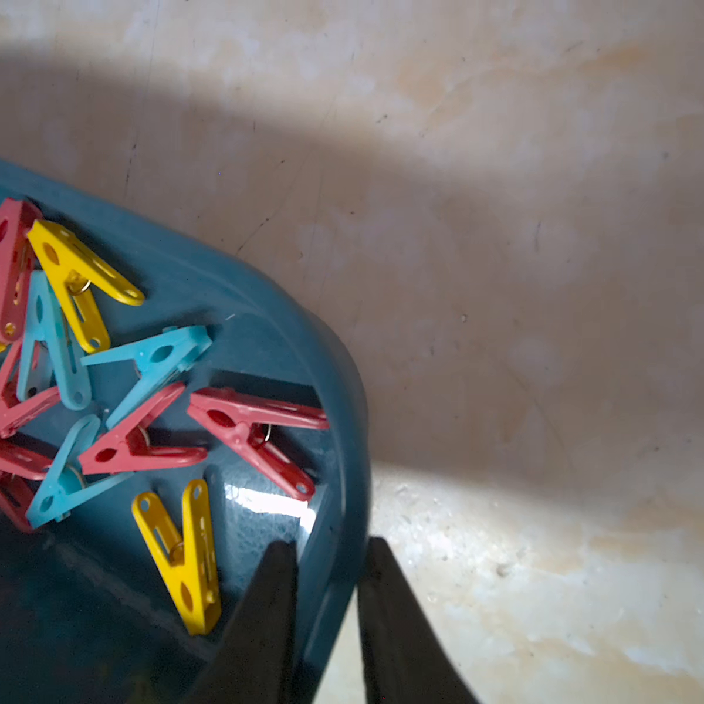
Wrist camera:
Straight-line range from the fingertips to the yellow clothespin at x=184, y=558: 8.8 cm.
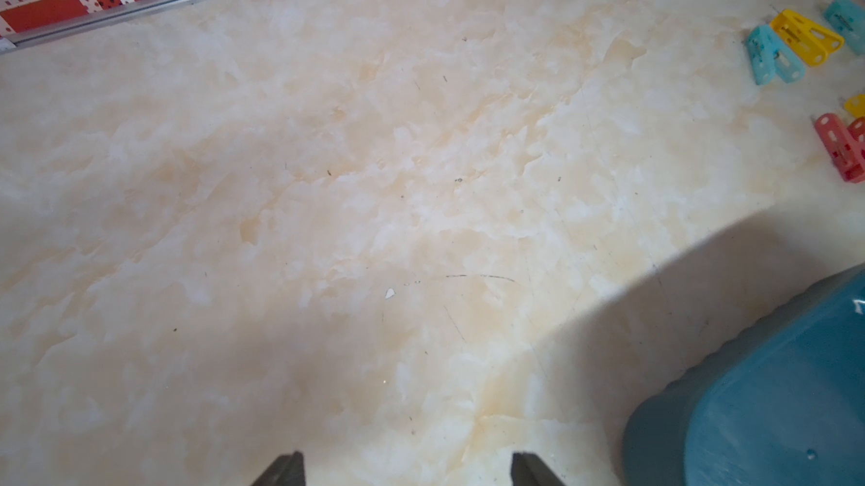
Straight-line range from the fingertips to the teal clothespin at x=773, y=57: 43.7 cm.
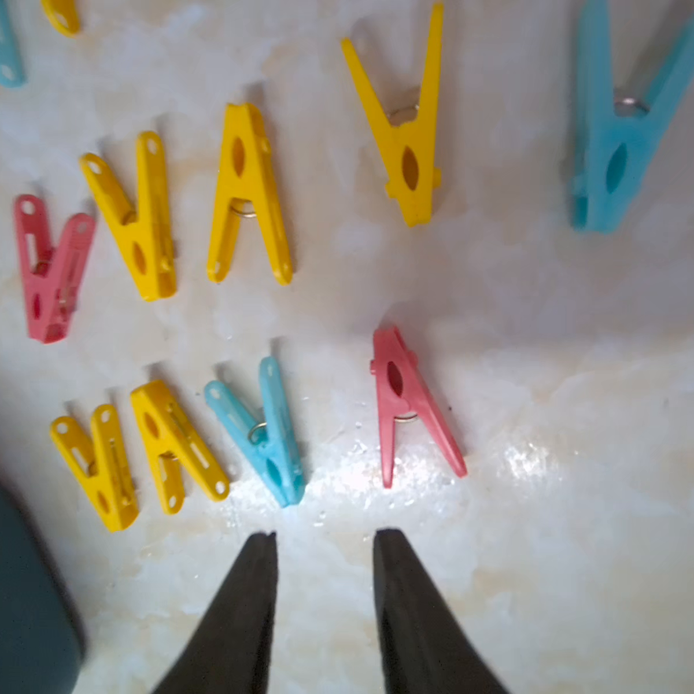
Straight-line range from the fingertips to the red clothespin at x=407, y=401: 5.8 cm.
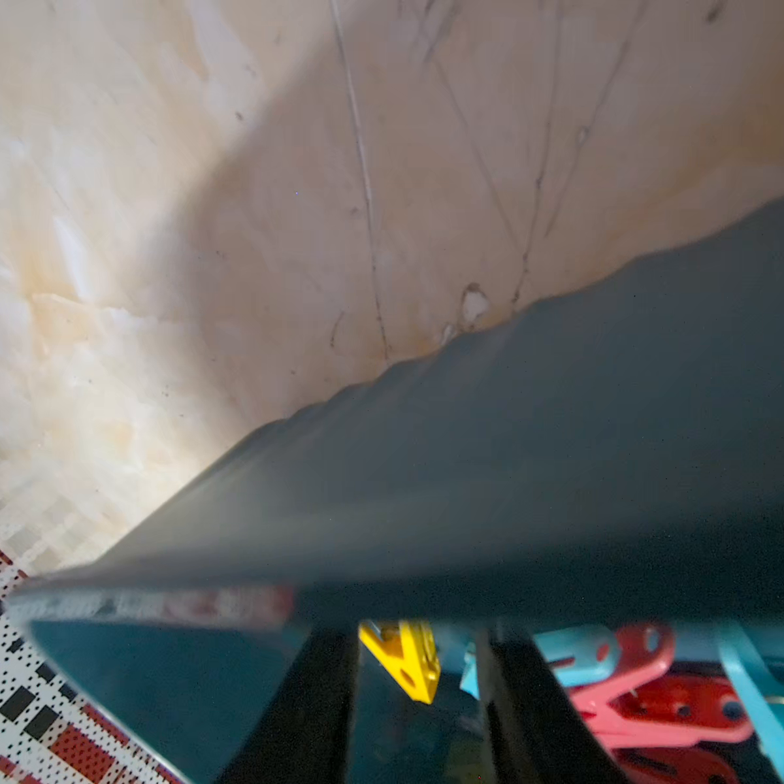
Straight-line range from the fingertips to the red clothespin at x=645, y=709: 7.4 cm.
